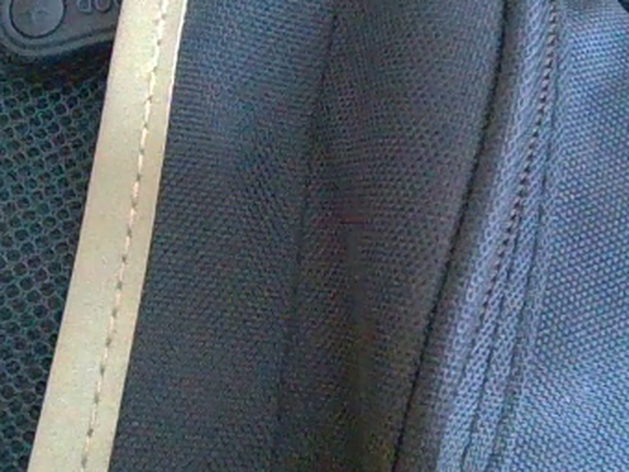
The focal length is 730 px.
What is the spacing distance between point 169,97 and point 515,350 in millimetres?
69

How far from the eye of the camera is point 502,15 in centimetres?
9.6

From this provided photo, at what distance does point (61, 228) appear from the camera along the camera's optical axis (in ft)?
0.42

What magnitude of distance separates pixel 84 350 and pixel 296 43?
59 millimetres

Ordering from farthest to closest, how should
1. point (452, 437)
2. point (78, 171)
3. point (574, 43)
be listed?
point (78, 171)
point (574, 43)
point (452, 437)

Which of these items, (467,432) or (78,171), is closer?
(467,432)

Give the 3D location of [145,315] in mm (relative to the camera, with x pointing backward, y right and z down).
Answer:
(-115, -26, 12)

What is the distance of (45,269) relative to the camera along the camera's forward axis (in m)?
0.12

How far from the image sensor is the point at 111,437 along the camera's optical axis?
0.11 metres

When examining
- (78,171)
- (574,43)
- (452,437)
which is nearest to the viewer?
(452,437)

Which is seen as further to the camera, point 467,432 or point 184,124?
point 184,124

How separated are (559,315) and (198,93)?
6.6cm

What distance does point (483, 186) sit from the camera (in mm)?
88

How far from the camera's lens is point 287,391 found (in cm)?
11.0

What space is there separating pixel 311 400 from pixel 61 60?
75 mm

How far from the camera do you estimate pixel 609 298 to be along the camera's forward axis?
3.99 inches

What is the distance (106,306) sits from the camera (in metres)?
0.12

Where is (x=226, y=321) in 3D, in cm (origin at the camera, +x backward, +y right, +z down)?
(-11.4, -1.3, 1.3)

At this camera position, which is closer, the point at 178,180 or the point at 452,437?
the point at 452,437

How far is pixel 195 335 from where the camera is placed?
4.48 inches

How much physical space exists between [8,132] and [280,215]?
0.179ft

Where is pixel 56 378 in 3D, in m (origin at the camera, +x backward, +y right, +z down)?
(-0.115, -0.039, 0.022)
